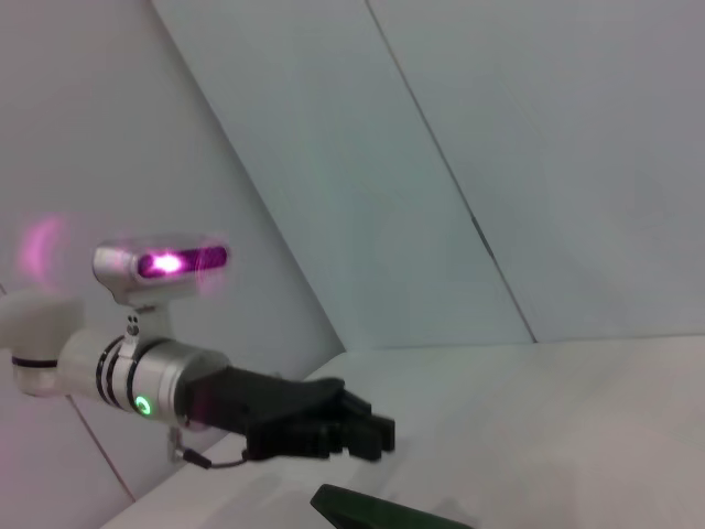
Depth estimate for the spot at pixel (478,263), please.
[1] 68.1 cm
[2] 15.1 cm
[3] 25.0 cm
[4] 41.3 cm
1
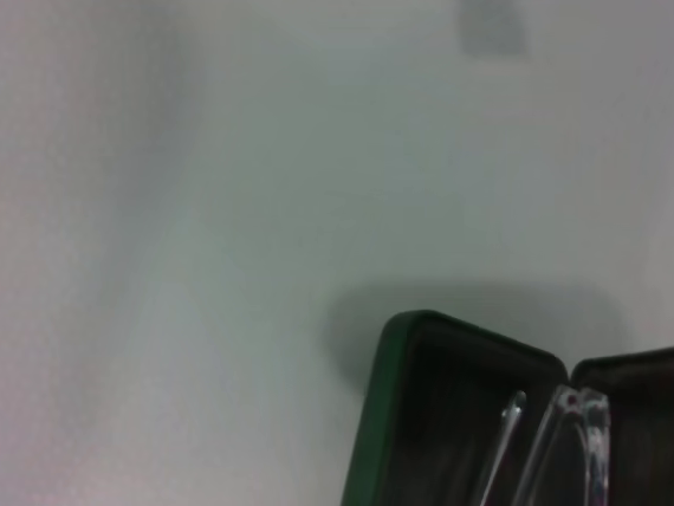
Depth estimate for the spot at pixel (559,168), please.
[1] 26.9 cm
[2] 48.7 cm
1
